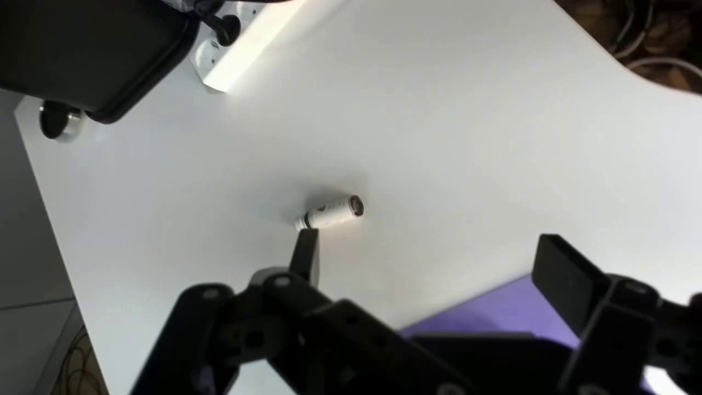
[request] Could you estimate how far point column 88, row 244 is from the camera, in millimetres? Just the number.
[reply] 677
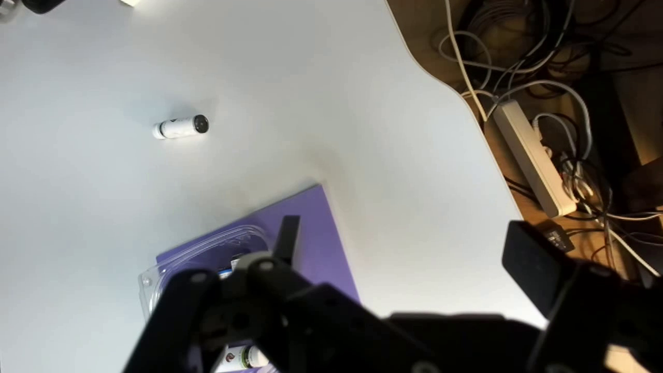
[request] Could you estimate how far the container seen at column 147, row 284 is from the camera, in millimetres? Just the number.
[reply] 496
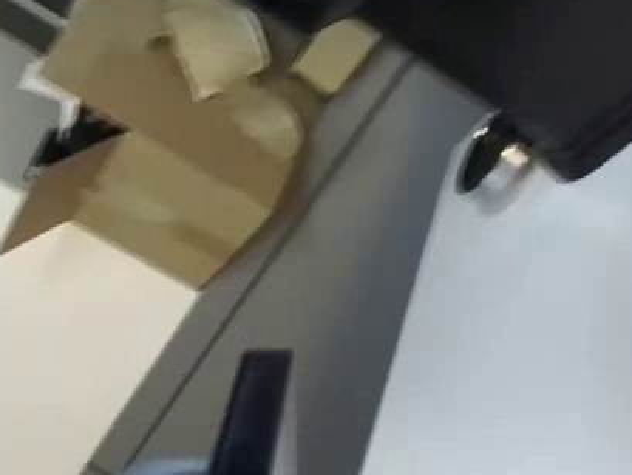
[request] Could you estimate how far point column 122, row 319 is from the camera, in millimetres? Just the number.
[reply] 2024
